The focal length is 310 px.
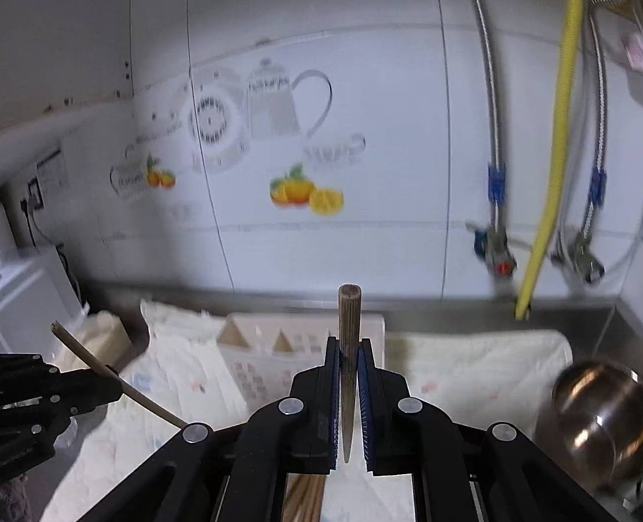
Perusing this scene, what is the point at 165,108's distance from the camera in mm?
377

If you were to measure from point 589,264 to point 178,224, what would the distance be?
1.947 ft

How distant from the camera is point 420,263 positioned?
39.9 cm

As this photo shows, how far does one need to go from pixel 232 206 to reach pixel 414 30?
0.34 meters

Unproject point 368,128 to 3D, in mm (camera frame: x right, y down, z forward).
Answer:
(53, -156, 334)

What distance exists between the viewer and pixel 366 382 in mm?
95

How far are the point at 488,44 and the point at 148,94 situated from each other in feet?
1.51

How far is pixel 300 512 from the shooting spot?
258 mm

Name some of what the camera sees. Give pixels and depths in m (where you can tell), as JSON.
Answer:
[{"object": "yellow hose", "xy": [558, 130], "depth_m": 0.223}, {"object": "white plastic utensil basket", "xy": [265, 350]}, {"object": "steel bowl", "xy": [604, 415]}, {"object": "white appliance", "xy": [21, 300]}, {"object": "pale printed cloth", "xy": [470, 355], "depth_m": 0.394}]

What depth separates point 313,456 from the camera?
65 mm

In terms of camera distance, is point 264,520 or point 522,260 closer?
point 264,520

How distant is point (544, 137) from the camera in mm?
272

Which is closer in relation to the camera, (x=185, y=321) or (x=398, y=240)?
(x=398, y=240)

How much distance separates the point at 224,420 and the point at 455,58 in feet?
1.84

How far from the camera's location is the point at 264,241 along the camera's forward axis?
44.4 cm

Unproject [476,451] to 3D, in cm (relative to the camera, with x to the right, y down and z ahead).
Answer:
(4.0, 5.1, 6.2)

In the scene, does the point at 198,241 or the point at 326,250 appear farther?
the point at 198,241

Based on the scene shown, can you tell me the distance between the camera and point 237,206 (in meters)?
0.43
